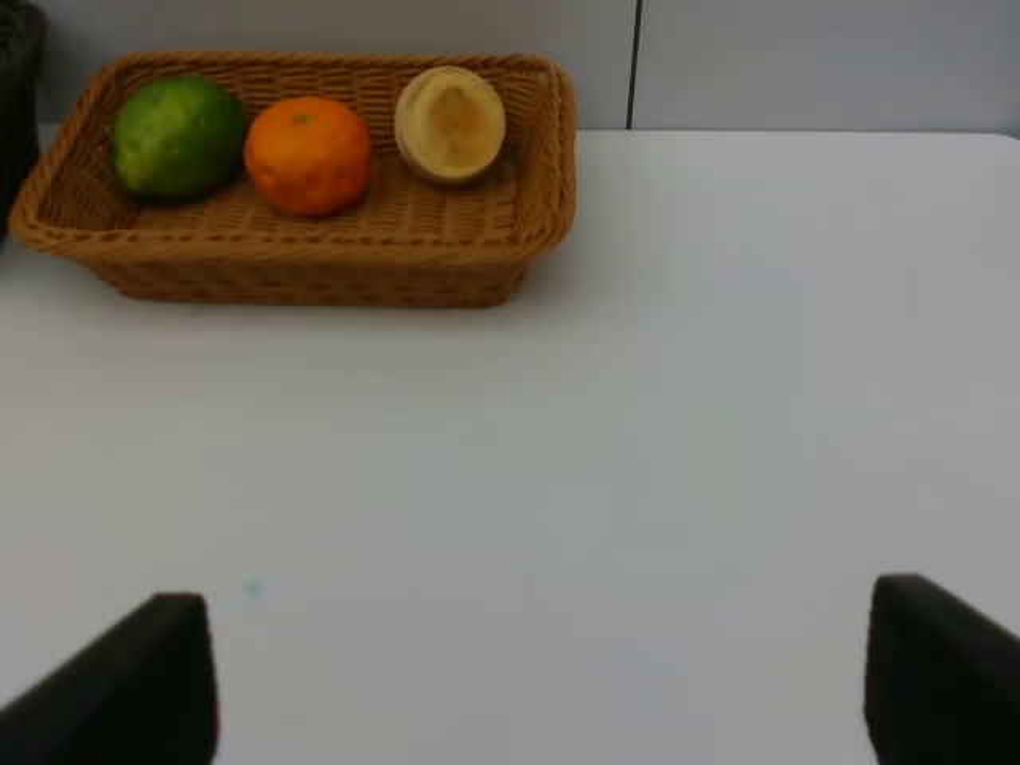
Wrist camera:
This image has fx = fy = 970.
### Please estimate the real-world length of the tan basket, taking its longest visible dimension.
[1] 18.9cm
[2] 88.4cm
[3] 31.6cm
[4] 52.8cm
3

### The tan basket is how far from the camera?
[1] 108.1cm
[2] 432.6cm
[3] 54.1cm
[4] 216.3cm
3

